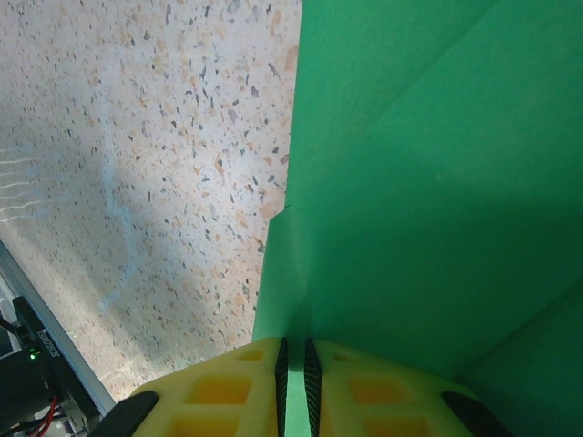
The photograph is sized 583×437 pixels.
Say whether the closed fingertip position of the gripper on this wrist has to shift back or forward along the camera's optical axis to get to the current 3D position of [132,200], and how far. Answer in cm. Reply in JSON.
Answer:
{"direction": "forward", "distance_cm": 4.9}

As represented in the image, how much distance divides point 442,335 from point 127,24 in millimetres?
123

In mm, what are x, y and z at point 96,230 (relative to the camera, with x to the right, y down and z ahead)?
(-101, 4, 181)

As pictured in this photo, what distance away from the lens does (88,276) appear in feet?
0.694

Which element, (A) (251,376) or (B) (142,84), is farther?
(B) (142,84)

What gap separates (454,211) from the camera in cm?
5.9

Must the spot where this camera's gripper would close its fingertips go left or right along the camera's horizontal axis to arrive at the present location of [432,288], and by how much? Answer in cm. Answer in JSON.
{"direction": "right", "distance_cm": 2.4}

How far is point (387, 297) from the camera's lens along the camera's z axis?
7.2 cm

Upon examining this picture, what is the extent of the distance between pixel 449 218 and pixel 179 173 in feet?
0.274

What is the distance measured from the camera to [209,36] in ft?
0.287

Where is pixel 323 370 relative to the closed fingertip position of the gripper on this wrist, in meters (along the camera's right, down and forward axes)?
(0.005, -0.005, -0.023)

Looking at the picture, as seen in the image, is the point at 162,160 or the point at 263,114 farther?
the point at 162,160

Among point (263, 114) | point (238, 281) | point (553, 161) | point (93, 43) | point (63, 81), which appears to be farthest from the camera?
point (63, 81)

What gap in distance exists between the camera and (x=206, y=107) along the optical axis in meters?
0.096

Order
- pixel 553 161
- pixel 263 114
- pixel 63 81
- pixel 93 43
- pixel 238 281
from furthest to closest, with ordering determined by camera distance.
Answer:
pixel 63 81 > pixel 93 43 > pixel 238 281 > pixel 263 114 > pixel 553 161

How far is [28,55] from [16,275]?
1.105ft

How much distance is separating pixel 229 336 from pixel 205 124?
0.229 feet

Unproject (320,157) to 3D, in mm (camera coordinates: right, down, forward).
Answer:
(6, -14, 74)

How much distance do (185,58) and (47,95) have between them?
4.83 inches

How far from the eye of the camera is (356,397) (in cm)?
6.8

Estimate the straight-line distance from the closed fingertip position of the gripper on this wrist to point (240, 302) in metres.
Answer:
0.027

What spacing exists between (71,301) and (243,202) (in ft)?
0.754

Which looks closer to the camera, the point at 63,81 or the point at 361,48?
the point at 361,48

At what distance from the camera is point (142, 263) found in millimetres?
153

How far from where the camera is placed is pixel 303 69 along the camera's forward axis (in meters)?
0.071

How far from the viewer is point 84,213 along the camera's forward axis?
18.7 centimetres

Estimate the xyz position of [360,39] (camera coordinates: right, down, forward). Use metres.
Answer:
(0.012, -0.032, 0.061)
